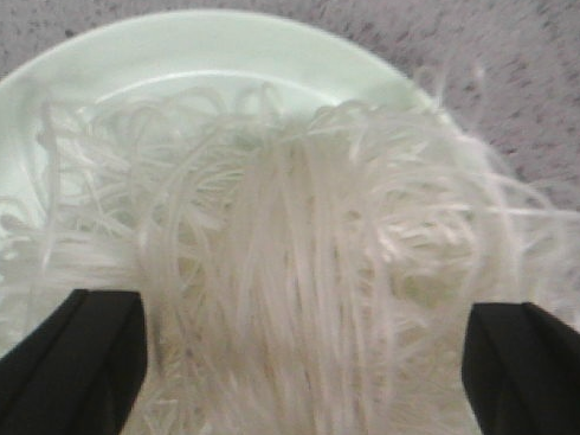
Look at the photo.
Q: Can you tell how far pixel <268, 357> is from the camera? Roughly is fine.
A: Close to 14 cm.
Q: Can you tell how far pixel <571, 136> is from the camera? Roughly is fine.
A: Close to 21 cm.
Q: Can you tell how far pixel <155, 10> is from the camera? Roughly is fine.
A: Close to 19 cm.
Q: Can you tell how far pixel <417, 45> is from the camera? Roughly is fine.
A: Close to 21 cm.
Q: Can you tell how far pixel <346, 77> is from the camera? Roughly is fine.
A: Close to 19 cm.
